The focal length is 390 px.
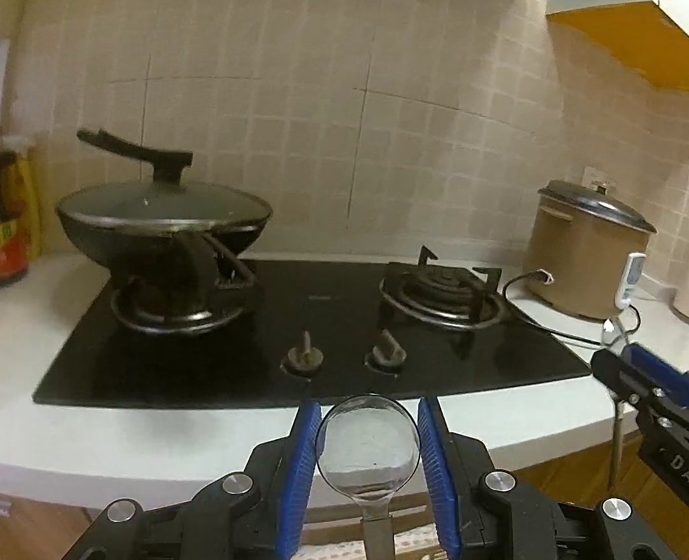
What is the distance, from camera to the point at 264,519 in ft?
0.221

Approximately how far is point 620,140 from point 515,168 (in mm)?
425

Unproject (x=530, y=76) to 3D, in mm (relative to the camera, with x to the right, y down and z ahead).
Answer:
(439, -508, 782)

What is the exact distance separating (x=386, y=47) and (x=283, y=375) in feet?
2.202

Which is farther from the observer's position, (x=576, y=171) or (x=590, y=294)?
(x=576, y=171)

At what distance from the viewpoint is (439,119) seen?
789 mm

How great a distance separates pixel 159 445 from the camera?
291mm

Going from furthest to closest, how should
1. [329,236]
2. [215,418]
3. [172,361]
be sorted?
[329,236], [172,361], [215,418]

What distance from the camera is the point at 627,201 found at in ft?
3.236

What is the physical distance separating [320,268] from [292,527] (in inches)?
25.64

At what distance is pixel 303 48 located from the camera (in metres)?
0.673

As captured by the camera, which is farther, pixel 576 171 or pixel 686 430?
pixel 576 171

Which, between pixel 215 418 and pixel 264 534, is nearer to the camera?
pixel 264 534

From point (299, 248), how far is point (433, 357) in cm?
44.6

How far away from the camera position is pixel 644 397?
0.136 meters

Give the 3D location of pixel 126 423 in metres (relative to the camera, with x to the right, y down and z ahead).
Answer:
(-0.206, 0.127, 0.306)

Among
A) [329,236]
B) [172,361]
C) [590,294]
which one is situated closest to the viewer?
[172,361]

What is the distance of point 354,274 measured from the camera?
70.6 centimetres

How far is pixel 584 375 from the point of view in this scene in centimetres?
46.4

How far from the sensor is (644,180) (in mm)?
960

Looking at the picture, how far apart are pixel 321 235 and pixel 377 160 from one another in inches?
7.84

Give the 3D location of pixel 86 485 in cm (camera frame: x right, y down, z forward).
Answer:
(-22.4, 16.6, 24.4)

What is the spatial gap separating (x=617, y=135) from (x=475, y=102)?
1.684 feet
